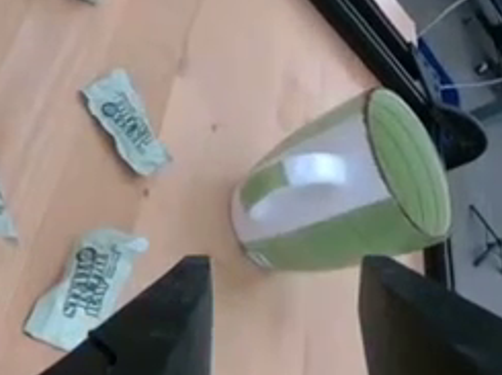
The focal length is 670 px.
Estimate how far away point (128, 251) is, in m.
0.292
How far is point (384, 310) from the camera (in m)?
0.092
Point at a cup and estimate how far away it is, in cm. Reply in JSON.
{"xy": [349, 207], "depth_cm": 32.6}
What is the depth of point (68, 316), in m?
0.274
